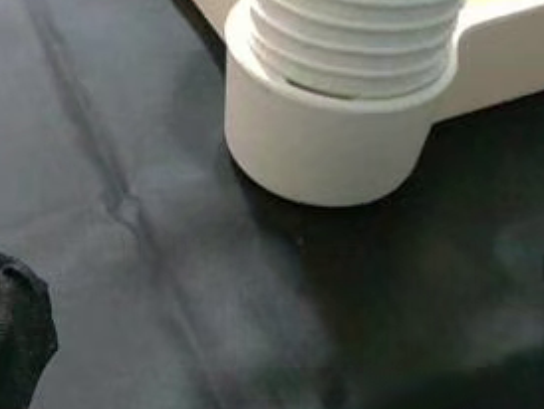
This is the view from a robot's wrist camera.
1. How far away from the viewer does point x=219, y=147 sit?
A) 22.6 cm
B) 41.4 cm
A) 22.6 cm
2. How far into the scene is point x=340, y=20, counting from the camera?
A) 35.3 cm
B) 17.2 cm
B) 17.2 cm
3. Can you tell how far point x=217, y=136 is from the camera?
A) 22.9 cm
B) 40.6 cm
A) 22.9 cm
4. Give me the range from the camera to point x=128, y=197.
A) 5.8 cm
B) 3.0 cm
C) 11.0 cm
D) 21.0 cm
D) 21.0 cm
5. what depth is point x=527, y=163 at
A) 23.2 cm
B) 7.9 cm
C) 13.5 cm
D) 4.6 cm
A) 23.2 cm
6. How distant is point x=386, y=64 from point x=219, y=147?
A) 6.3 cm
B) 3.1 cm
A) 6.3 cm
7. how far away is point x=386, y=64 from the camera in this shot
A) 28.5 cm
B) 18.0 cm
B) 18.0 cm
